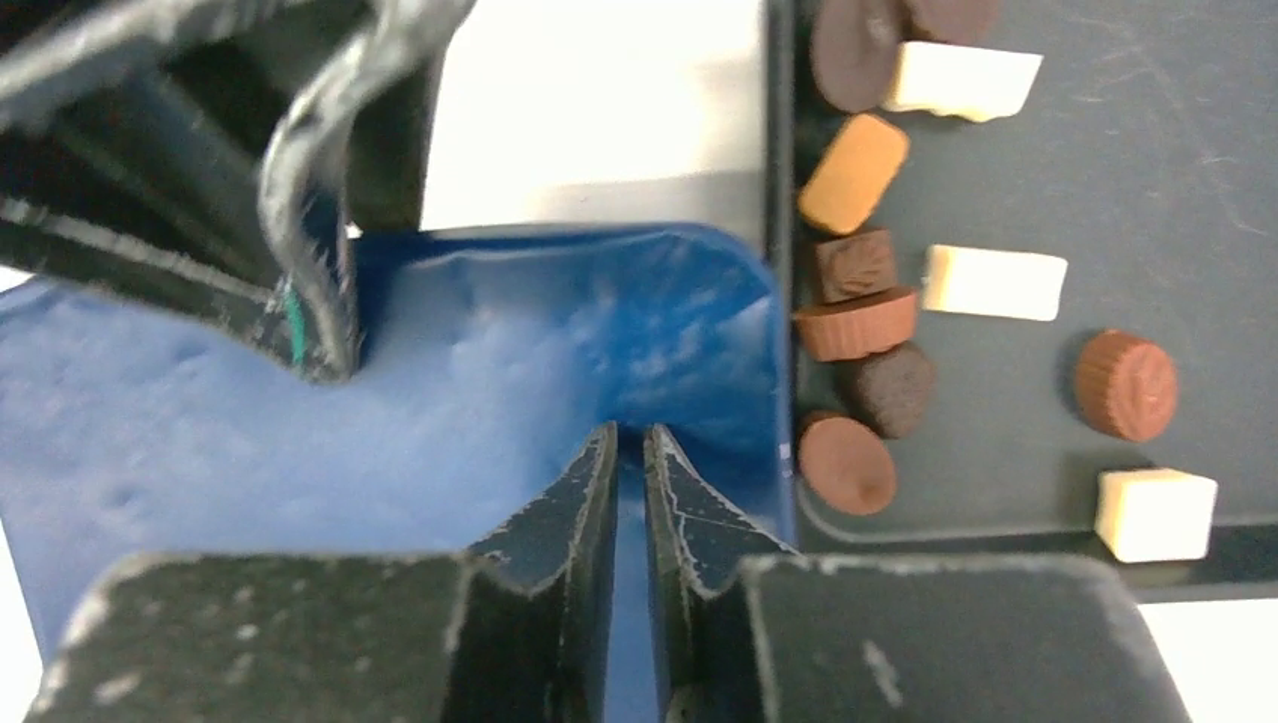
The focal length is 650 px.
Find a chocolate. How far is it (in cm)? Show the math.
Location: (844, 461)
Edges: (829, 503), (866, 427)
Size in pixels = √((866 - 829)² + (503 - 427)²) = 85 px
Real size ≈ 2.6 cm
Depth = focal length × real size / size in pixels = 650 × 2.6 / 85 = 19.9 cm
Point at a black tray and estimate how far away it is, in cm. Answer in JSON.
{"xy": [1206, 183], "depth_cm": 20.0}
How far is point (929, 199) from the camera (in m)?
0.20
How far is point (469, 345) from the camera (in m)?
0.14
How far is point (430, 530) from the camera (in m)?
0.15
